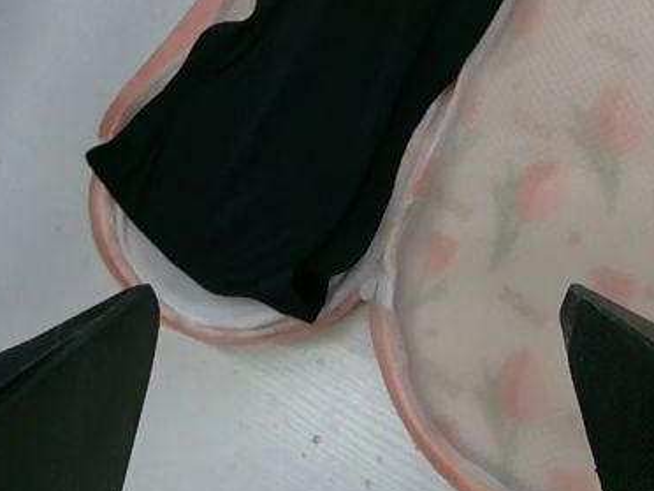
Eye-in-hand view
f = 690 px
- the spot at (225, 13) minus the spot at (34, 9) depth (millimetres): -124
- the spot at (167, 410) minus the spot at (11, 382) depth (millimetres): 281
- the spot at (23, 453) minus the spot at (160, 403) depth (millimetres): -286
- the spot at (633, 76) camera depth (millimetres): 287
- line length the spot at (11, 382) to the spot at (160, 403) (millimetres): 296
